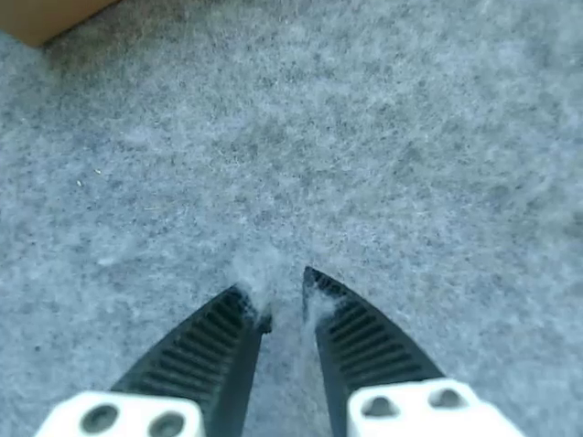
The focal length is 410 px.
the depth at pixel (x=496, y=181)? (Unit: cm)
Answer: Depth: 12 centimeters.
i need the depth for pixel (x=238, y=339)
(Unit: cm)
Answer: 10 centimeters, roughly.
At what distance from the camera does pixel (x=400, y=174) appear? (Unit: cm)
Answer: It's 13 centimeters away.
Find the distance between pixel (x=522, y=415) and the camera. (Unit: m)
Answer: Pixel (x=522, y=415) sits about 0.12 meters away.
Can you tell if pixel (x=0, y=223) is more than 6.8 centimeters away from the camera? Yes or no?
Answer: yes
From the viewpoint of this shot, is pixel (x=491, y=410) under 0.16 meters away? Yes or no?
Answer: yes
